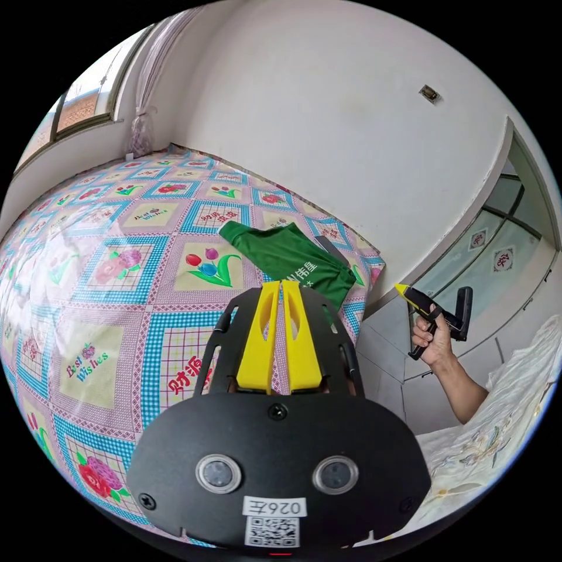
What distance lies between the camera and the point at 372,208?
0.773 metres

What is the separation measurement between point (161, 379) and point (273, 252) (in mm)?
451

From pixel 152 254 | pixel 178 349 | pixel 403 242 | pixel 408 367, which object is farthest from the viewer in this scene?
pixel 408 367

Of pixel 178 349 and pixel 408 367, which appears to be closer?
pixel 178 349

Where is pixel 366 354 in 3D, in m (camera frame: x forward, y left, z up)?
(1.489, -0.854, -0.698)

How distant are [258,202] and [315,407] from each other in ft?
2.814

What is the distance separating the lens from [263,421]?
43mm

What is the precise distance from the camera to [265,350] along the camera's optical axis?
0.075 m

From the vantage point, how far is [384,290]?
3.235ft

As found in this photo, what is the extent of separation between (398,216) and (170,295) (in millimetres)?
1044

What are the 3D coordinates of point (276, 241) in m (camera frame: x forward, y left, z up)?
(0.560, 0.025, 0.156)

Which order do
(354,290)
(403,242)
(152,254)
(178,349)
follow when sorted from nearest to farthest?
(178,349), (152,254), (354,290), (403,242)

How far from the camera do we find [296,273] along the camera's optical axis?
0.512 m

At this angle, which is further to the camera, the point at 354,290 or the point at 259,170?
the point at 259,170

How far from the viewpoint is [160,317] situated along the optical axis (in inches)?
11.38

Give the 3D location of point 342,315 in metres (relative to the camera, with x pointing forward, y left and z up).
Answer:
(0.498, -0.189, -0.091)

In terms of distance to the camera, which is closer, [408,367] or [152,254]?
[152,254]

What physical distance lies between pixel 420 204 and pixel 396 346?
1.752m

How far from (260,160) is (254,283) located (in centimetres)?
93.8

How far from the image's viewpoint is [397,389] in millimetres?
1296

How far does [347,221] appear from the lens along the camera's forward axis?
0.891 m

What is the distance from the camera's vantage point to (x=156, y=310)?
0.963 ft

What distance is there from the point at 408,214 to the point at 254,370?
1.011m
